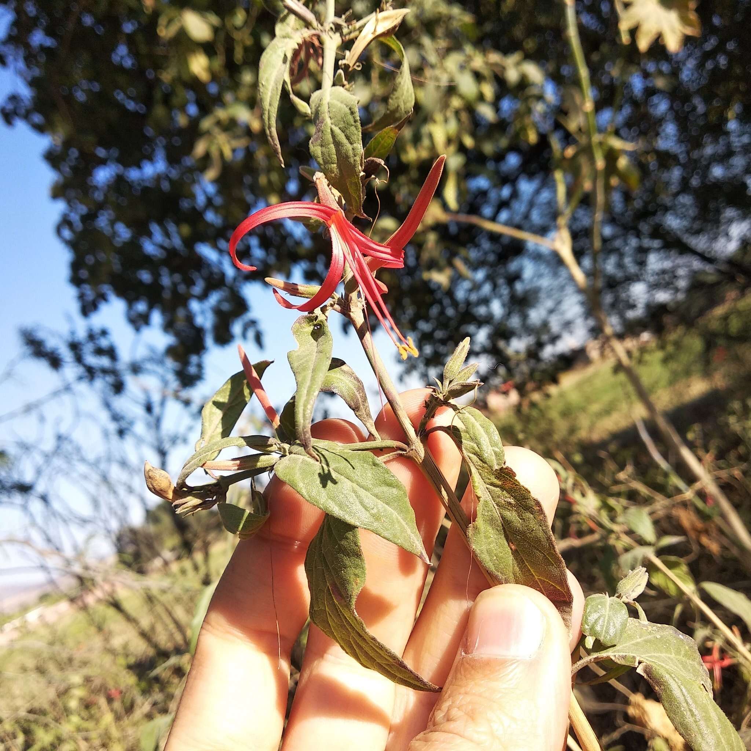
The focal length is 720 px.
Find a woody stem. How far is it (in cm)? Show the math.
Position in the image: (407, 425)
Endpoints: (348, 294), (490, 583)
Size in pixels = √((490 - 348)² + (583 - 294)²) = 322 px
Actual size ≈ 6.3 cm
Distance = focal length × actual size / size in pixels = 720 × 6.3 / 322 = 14.1 cm
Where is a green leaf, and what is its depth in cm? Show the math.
Position in the image: (509, 517)
Endpoints: (460, 410), (566, 625)
Size in pixels = √((566 - 460)² + (625 - 410)²) = 240 px
Actual size ≈ 4.7 cm
Distance = focal length × actual size / size in pixels = 720 × 4.7 / 240 = 14.1 cm
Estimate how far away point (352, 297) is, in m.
0.138
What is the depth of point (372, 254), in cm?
13.3
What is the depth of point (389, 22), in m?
0.150
